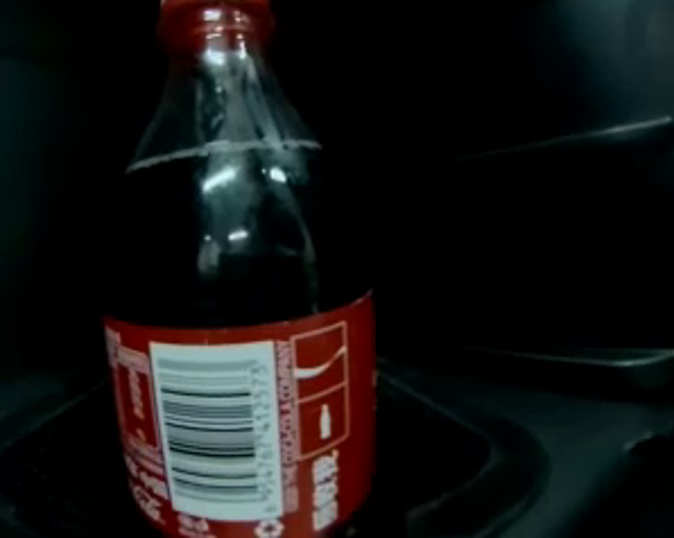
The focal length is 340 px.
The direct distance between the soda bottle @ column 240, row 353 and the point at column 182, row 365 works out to 1.1 centimetres.
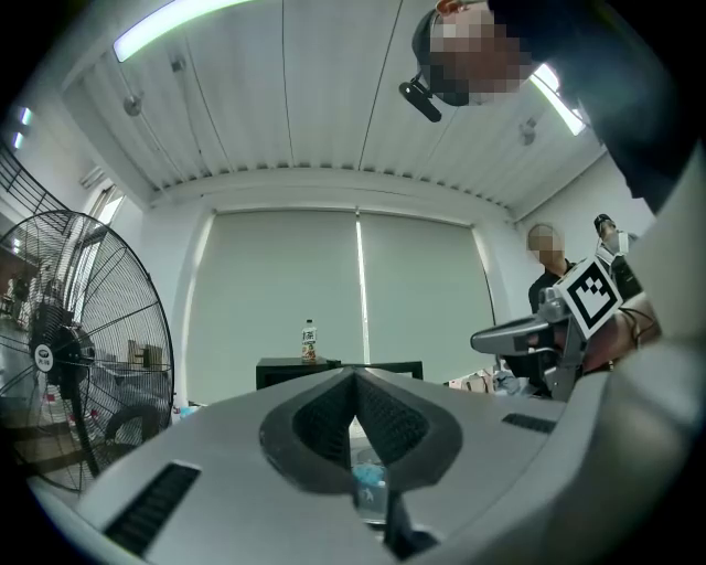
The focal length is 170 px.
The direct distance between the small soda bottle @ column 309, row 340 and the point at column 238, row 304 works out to 110.2 centimetres.
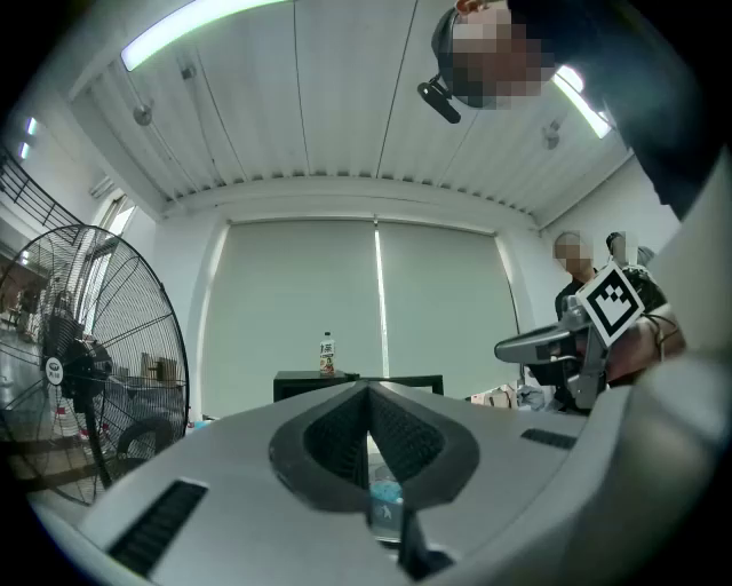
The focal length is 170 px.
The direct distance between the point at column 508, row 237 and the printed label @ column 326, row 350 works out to 285.7 centimetres.
